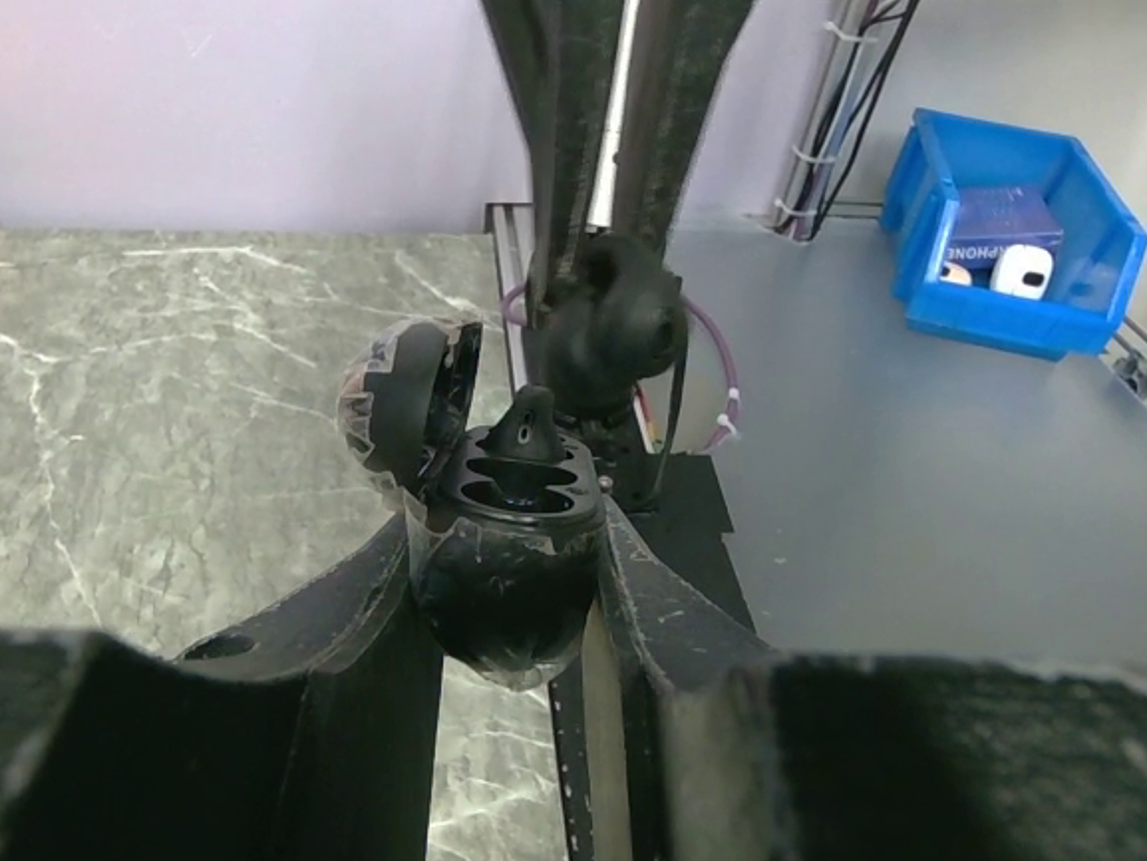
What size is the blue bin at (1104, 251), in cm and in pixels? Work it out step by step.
True span ≈ 23.1 cm
Opposite edges: (882, 210), (1139, 265)
Apparent span = sqrt((1139 - 882)^2 + (265 - 210)^2) = 263 px
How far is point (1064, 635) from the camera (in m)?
0.442
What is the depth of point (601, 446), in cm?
50.9
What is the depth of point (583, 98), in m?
0.108
